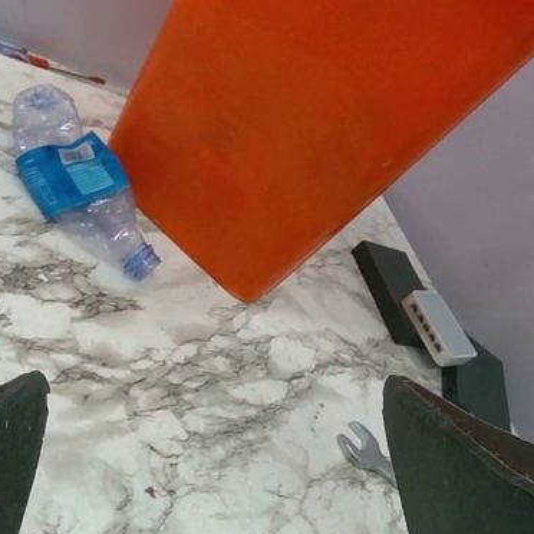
If the robot picked up the bin located at column 294, row 86, which horizontal direction would it need to carry it to reach the bottle? Answer: Left
For moving the bin located at column 294, row 86 to the bottle, state the direction in the image: up or down. Answer: Down
